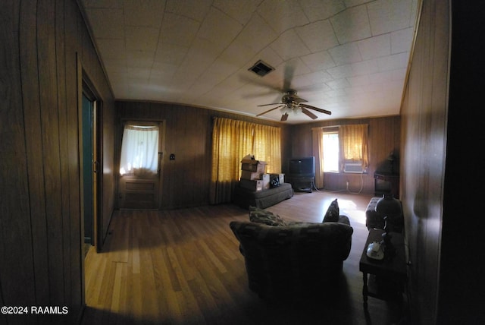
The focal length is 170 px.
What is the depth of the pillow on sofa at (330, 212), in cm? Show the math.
Endpoints: (336, 198), (336, 222)
Physical size ≈ 22.6 cm
Size in pixels = 222 - 198 = 24 px
Depth = focal length · physical size / size in pixels = 170 · 22.6 / 24 = 160.1 cm
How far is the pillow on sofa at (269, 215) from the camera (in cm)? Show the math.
Endpoints: (249, 213), (286, 223)
Physical size ≈ 36.3 cm
Size in pixels = √((286 - 249)² + (223 - 213)²) = 38 px
Depth = focal length · physical size / size in pixels = 170 · 36.3 / 38 = 162.4 cm
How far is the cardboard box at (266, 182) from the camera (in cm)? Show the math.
Endpoints: (265, 173), (265, 189)
Physical size ≈ 38.6 cm
Size in pixels = 189 - 173 = 16 px
Depth = focal length · physical size / size in pixels = 170 · 38.6 / 16 = 410.1 cm
